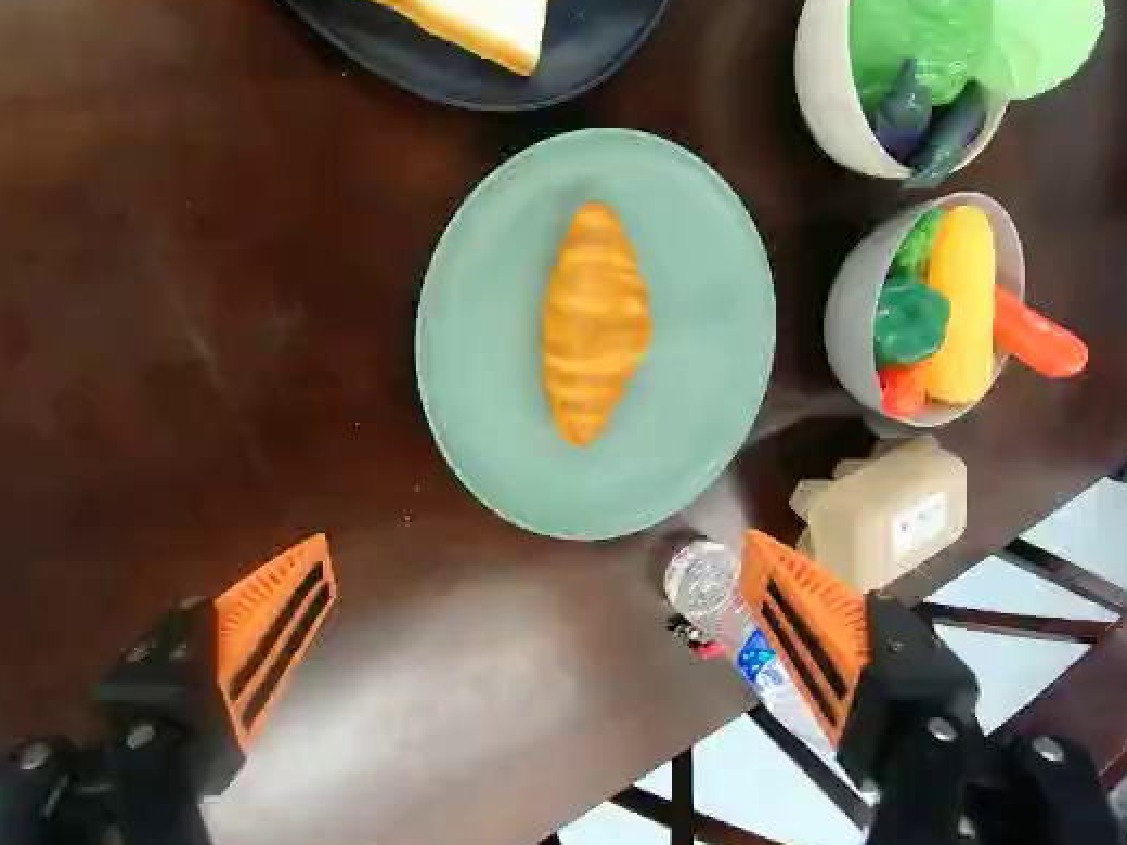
Operator: Would the croissant slide through a gap that the green plate seen at (681,421) only barely fits through?
Robot: Yes
Operator: Claim one says the croissant is the smaller object; claim two says the green plate seen at (681,421) is the smaller object. Which is right, claim one or claim two?
Robot: Claim one
